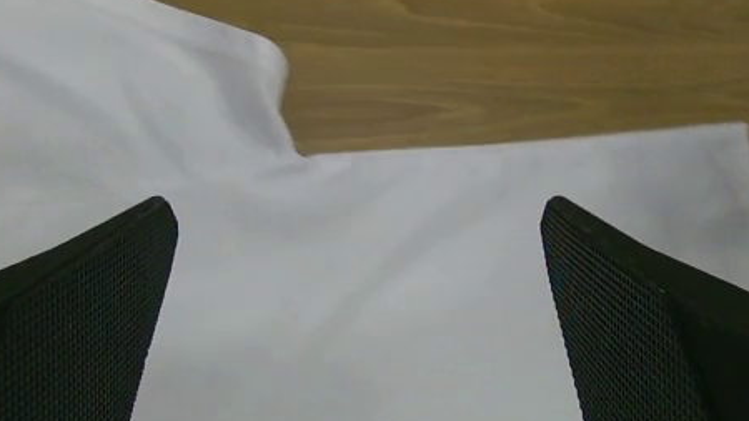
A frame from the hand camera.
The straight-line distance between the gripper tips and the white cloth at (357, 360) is 0.194 metres.
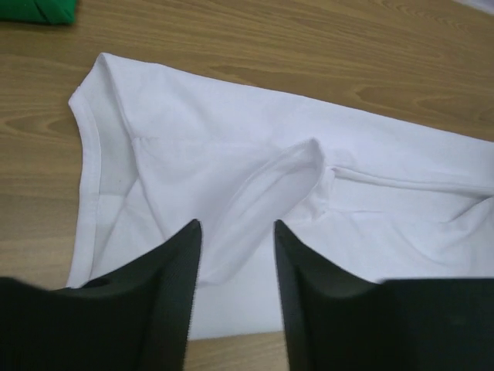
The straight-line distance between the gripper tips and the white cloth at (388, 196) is 0.258 metres.
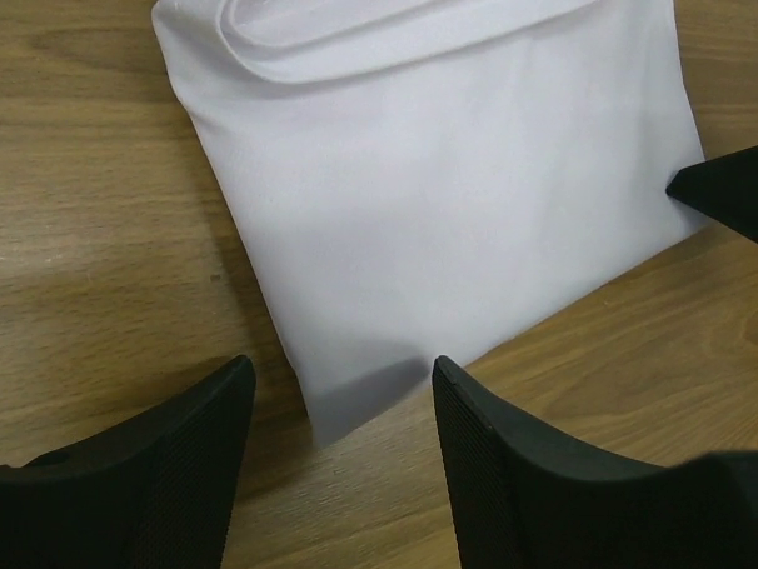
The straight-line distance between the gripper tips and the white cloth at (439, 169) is 0.074 metres.
